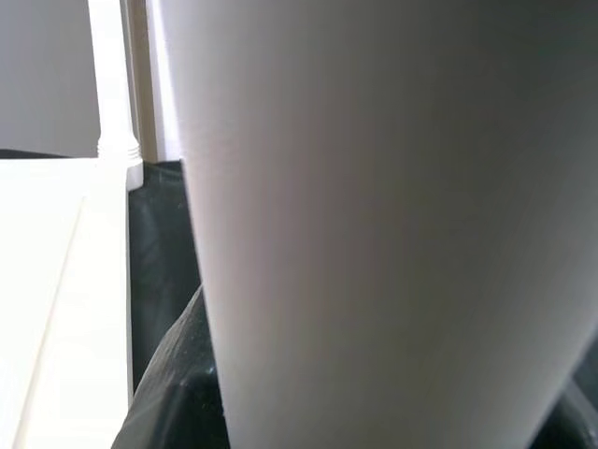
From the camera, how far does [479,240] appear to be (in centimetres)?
4.7

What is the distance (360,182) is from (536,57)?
0.074ft

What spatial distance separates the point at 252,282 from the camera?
0.055 metres

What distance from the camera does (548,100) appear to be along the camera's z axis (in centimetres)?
4.1

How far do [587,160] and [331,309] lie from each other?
36 millimetres

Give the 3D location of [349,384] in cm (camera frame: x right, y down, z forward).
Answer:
(0.8, 2.6, 5.9)

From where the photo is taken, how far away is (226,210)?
52 millimetres

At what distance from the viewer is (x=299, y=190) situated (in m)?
0.048

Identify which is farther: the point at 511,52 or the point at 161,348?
the point at 161,348

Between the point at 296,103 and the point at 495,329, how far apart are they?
4.1 centimetres

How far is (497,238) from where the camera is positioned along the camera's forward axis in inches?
1.85

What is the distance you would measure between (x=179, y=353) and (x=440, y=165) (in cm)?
4.9

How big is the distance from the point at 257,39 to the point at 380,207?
2.5 centimetres

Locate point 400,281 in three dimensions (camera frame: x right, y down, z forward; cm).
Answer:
(1.3, 0.8, 5.0)

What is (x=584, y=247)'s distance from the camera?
0.047 m

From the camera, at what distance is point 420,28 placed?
0.131 ft

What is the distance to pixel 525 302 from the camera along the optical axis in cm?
5.1

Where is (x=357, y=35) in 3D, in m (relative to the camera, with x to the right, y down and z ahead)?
(0.006, -0.020, 0.041)

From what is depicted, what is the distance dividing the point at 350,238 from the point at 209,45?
0.096ft
